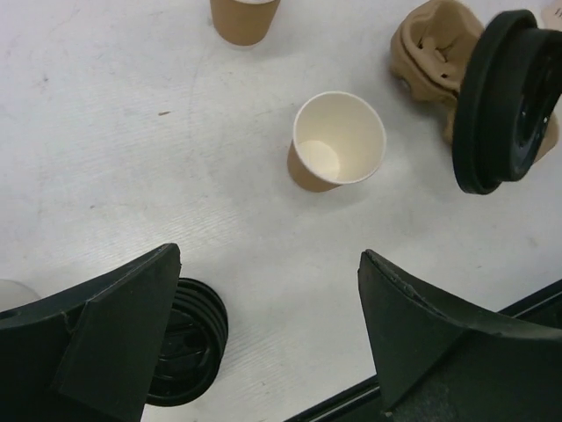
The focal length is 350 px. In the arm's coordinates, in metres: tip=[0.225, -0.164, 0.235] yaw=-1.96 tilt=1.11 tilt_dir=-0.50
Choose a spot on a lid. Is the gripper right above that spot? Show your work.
Lid: at (194, 343)
Spot straight below the gripper: (231, 275)
Offset right in the picture ~ -0.033 m
Offset up in the picture ~ -0.057 m
Picture right, in the arm's axes = (cos(yaw), sin(yaw)) = (cos(-1.96), sin(-1.96)) = (-0.379, -0.925)
Picture up, in the arm's axes = (-sin(yaw), cos(yaw)) = (0.925, -0.379)
Move = offset right * picture right + offset up * picture up = -0.033 * (-0.379, -0.925) + (-0.057) * (0.925, -0.379) = (-0.040, 0.052) m
Target = tip + move = (0.225, -0.164) + (-0.040, 0.052) = (0.185, -0.112) m
Length of the move = sqrt((-0.040)**2 + 0.052**2) = 0.066 m
Lined up (within 0.02 m)? 0.066 >= 0.02, so no
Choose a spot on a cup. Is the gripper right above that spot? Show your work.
Cup: at (242, 21)
Spot straight below the gripper: (231, 275)
Offset right in the picture ~ -0.004 m
Offset up in the picture ~ 0.252 m
Picture right, in the arm's axes = (cos(yaw), sin(yaw)) = (cos(-1.96), sin(-1.96)) = (-0.379, -0.925)
Picture up, in the arm's axes = (-sin(yaw), cos(yaw)) = (0.925, -0.379)
Move = offset right * picture right + offset up * picture up = -0.004 * (-0.379, -0.925) + 0.252 * (0.925, -0.379) = (0.235, -0.092) m
Target = tip + move = (0.225, -0.164) + (0.235, -0.092) = (0.460, -0.256) m
Length of the move = sqrt(0.235**2 + (-0.092)**2) = 0.252 m
Lined up (within 0.02 m)? 0.252 >= 0.02, so no
